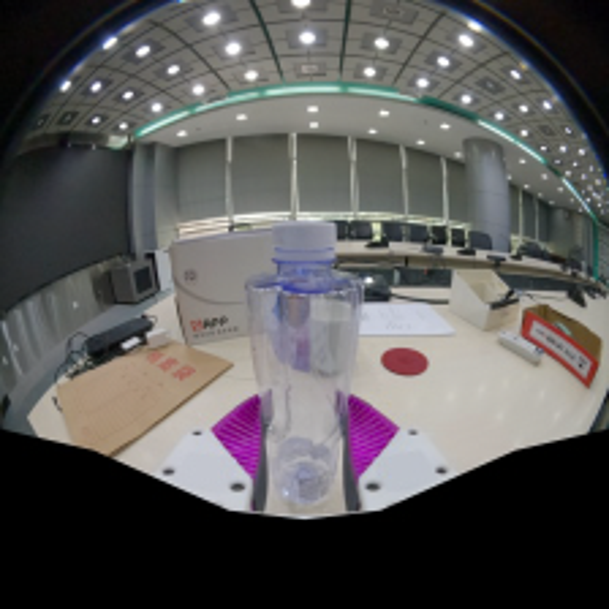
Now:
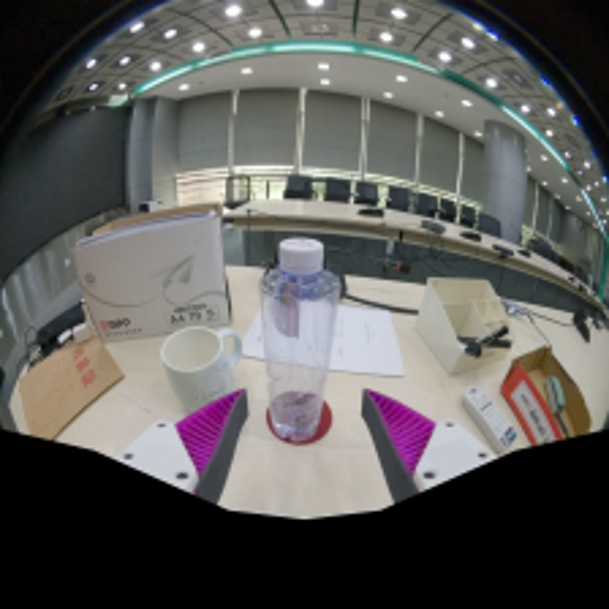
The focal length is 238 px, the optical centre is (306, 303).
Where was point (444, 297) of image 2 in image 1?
[467, 280]
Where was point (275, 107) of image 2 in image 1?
[268, 153]
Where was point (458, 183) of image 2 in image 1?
[445, 208]
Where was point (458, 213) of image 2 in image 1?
[449, 237]
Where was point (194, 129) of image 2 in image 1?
[192, 178]
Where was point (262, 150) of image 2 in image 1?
[259, 198]
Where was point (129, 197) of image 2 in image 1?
[134, 245]
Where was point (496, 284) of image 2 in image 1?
hidden
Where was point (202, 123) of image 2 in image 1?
[200, 172]
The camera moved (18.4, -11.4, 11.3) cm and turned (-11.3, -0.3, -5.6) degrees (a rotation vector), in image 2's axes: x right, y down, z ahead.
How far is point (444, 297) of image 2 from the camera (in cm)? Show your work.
Match in image 1: (467, 280)
Lens distortion: too large to triangulate
Estimated depth ≈ 46.2 cm
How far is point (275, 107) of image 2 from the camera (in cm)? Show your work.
Match in image 1: (268, 153)
Lens distortion: too large to triangulate
Estimated depth ≈ 353.8 cm
